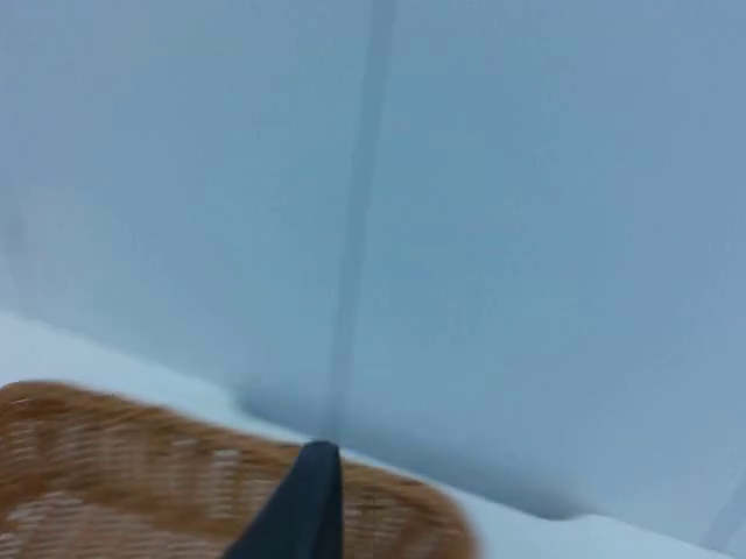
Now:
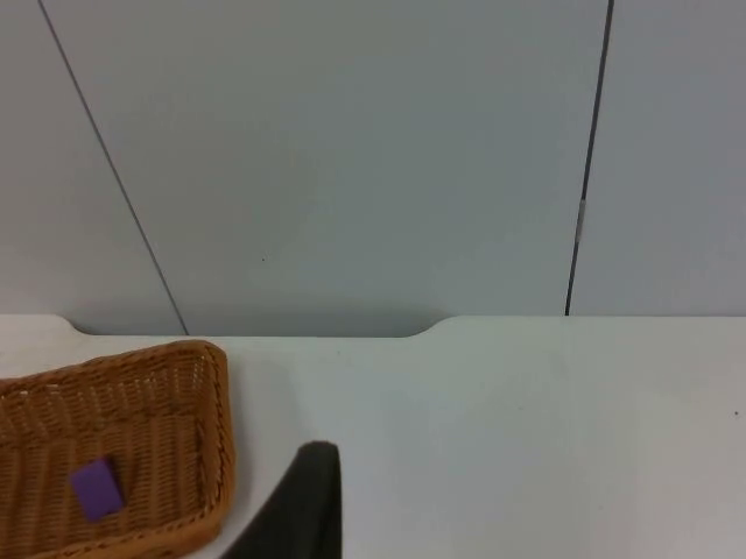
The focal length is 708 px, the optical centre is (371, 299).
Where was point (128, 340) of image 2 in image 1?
[288, 433]
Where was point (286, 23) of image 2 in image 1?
[569, 220]
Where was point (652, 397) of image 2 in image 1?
out of view
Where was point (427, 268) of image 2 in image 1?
[603, 462]
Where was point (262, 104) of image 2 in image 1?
[513, 276]
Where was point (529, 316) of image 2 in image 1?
[689, 539]
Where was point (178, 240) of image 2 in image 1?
[375, 361]
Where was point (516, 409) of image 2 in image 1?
out of view
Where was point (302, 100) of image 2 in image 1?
[552, 284]
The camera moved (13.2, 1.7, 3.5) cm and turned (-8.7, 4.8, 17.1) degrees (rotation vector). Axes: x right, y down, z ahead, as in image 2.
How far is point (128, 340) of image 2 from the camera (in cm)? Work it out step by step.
In image 1: (288, 433)
Lens distortion: small
With the camera's turn undone = (288, 433) rotated by (8.7, -4.8, -17.1) degrees = (257, 353)
Disparity in x = 257 − 128 = 129 px
Pixels from centre = 257 − 371 = -114 px
Depth = (focal length × move right − pixels from centre × move ahead) ÷ disparity = (708 × 13.2 − (-114) × 3.5) ÷ 129 = (9345.6 − (-399)) ÷ 129 = 9744.6 ÷ 129 = 75.5 cm
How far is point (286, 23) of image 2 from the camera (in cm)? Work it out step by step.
In image 1: (569, 220)
Lens distortion: small
With the camera's turn undone = (569, 220) rotated by (8.7, -4.8, -17.1) degrees = (464, 65)
Disparity in x = 464 − 286 = 178 px
Pixels from centre = 464 − 371 = 93 px
Depth = (focal length × move right − pixels from centre × move ahead) ÷ disparity = (708 × 13.2 − 93 × 3.5) ÷ 178 = (9345.6 − 325.5) ÷ 178 = 9020.1 ÷ 178 = 50.7 cm
